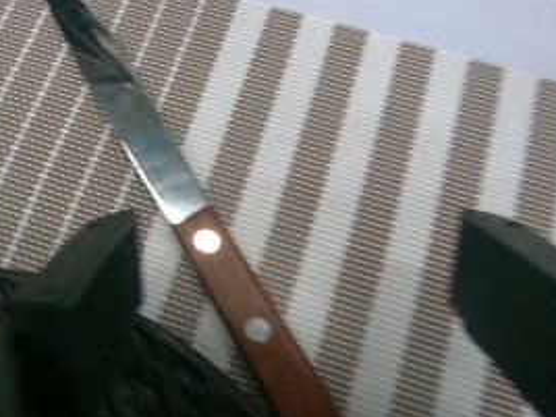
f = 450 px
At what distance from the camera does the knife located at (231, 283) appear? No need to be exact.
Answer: 12 cm.
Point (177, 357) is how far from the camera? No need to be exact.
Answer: That's 10 cm.
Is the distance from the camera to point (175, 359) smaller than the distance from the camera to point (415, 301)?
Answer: yes
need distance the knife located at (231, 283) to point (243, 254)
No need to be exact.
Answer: Around 1 cm.
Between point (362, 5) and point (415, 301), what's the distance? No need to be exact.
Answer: Roughly 10 cm.
